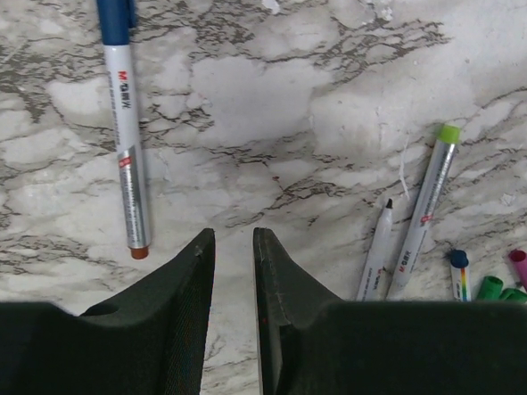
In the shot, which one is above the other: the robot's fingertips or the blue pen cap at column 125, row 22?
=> the blue pen cap at column 125, row 22
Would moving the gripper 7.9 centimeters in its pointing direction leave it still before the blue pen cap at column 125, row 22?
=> no
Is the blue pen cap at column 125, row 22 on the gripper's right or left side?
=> left
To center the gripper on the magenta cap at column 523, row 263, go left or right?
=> right
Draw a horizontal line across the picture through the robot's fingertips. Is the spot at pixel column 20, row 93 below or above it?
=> above
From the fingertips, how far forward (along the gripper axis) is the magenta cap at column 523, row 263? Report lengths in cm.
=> 4.3 centimeters
